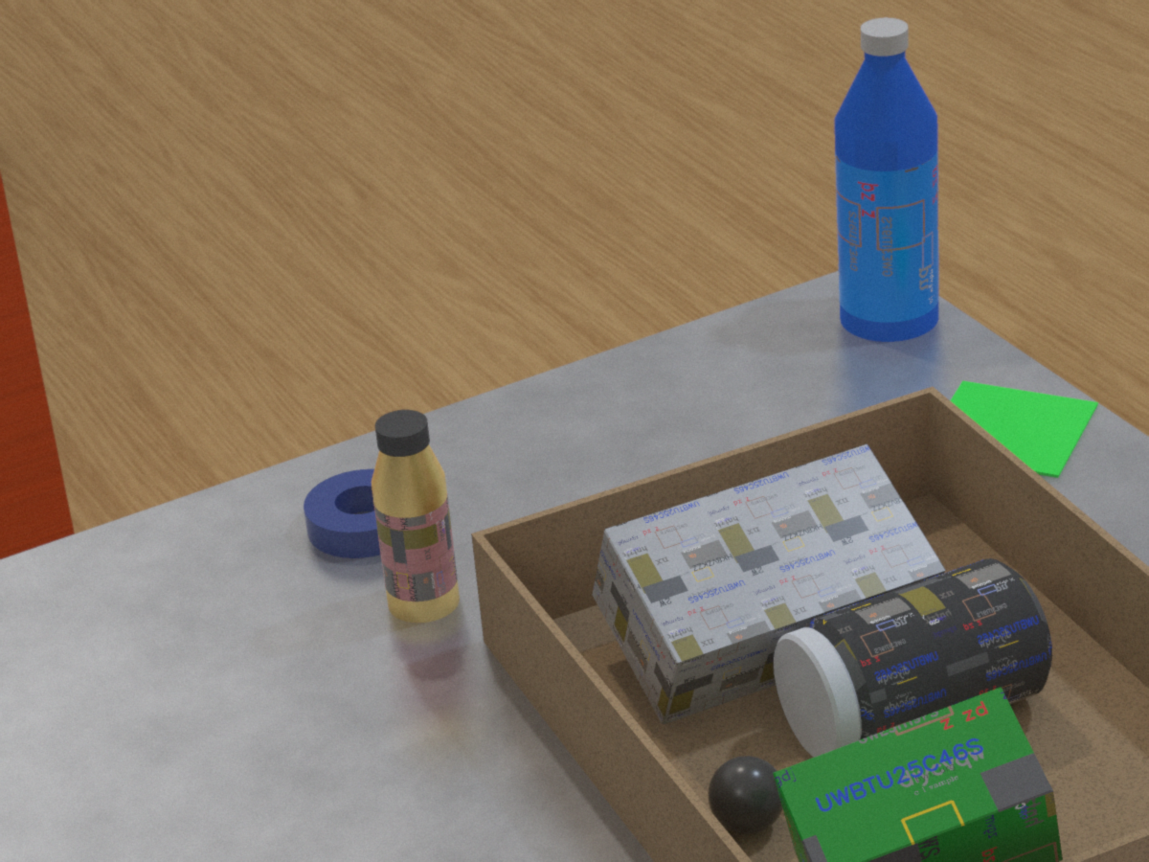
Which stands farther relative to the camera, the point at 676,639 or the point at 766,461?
the point at 766,461

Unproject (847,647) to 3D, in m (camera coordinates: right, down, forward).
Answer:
(0.141, 0.112, 1.432)

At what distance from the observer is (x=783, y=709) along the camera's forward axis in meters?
1.49

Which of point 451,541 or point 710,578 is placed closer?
point 710,578

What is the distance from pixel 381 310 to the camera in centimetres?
383.7

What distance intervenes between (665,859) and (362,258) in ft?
8.66

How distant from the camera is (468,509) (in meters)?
1.71

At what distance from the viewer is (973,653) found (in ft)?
4.74

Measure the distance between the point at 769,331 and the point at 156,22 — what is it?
3088 millimetres

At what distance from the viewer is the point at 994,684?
1.45 metres

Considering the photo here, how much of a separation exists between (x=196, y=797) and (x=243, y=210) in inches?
106.68

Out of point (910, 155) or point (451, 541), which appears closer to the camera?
point (451, 541)

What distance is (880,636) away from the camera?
1437 millimetres

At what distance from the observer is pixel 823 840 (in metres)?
1.28

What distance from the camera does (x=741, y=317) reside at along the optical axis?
1889 millimetres

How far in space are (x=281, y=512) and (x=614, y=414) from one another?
22.8 cm

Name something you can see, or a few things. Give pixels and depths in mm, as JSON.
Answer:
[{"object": "jar", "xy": [912, 655], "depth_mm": 1435}, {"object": "box", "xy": [752, 575], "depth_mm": 1496}]

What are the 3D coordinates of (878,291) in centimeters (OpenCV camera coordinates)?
(20.0, -9.2, 182.7)
